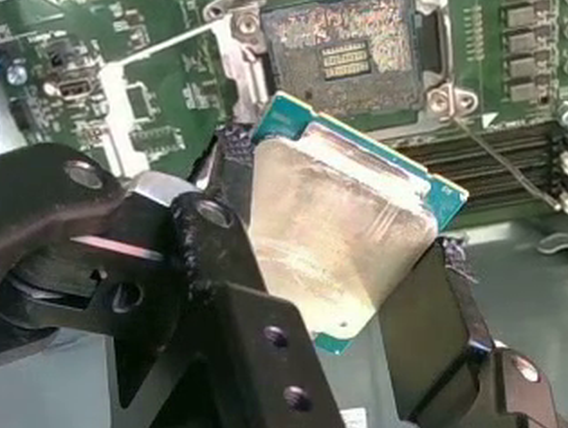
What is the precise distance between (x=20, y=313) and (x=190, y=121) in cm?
21.5

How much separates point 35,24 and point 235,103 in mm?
85

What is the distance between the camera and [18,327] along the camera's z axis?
0.103m

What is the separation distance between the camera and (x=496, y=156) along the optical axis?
293mm

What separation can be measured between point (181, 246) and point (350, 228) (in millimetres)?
51

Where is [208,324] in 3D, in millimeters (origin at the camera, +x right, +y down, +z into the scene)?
(-9, 14, 87)

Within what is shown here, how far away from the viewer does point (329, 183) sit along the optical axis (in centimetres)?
14.3

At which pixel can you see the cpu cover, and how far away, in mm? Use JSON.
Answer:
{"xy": [164, 89], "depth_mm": 303}

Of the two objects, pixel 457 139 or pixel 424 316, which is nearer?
pixel 424 316

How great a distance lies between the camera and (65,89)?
0.979ft

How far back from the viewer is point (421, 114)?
0.305 meters

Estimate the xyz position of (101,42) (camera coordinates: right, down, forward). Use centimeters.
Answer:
(-7.3, -6.9, 29.3)

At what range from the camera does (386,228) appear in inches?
5.74

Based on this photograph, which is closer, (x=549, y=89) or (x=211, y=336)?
(x=211, y=336)

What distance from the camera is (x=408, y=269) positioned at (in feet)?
0.489

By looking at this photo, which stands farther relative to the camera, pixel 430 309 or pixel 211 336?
pixel 430 309

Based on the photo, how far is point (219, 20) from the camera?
27.6 centimetres

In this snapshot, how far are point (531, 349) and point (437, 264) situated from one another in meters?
0.151

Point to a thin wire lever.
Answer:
(522, 181)
